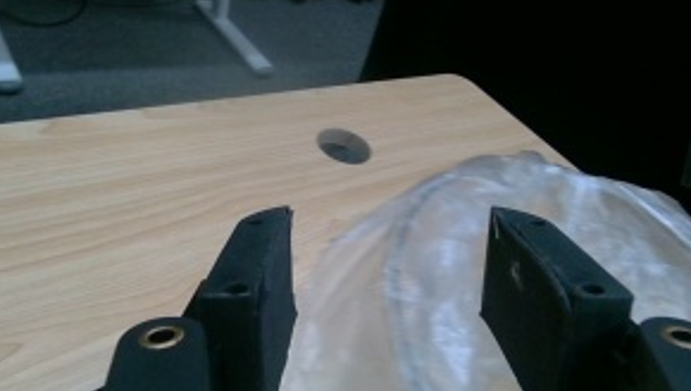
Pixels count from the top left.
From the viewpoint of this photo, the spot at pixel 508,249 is 9.6 cm away.
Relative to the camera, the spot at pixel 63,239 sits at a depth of 29.9 cm.
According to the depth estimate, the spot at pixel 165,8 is 193.3 cm from the camera.
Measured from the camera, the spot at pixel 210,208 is 35.4 cm away.
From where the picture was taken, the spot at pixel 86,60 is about 154.5 cm away.
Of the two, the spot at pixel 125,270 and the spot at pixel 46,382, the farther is the spot at pixel 125,270.
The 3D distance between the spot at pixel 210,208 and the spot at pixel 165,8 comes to 182.0 cm.
